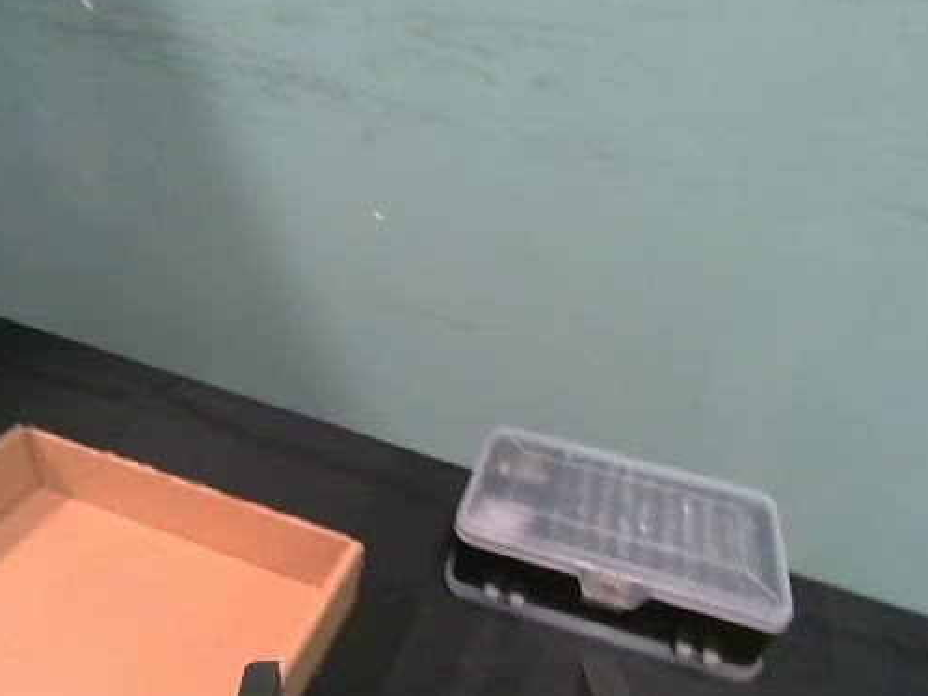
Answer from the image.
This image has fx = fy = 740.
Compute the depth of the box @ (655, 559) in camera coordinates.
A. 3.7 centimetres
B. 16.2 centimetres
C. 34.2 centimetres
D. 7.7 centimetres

C

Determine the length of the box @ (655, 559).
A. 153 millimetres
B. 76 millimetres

A

